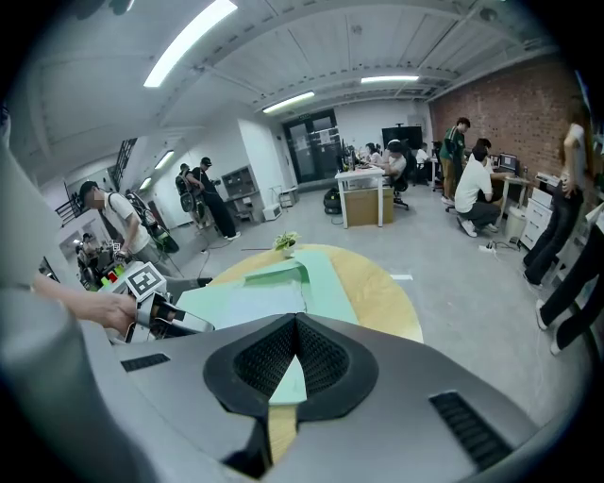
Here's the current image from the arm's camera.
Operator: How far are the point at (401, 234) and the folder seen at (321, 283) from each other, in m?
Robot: Estimated: 1.812 metres.
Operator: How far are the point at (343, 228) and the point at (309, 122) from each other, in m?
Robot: Estimated: 4.175 metres.
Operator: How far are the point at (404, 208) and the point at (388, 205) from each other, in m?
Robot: Estimated: 0.742 metres.
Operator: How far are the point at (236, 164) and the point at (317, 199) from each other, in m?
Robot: Estimated: 2.213 metres.
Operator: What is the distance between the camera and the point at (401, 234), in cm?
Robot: Roughly 160.1 centimetres from the viewpoint.
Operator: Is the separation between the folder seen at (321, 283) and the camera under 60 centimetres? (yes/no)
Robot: yes
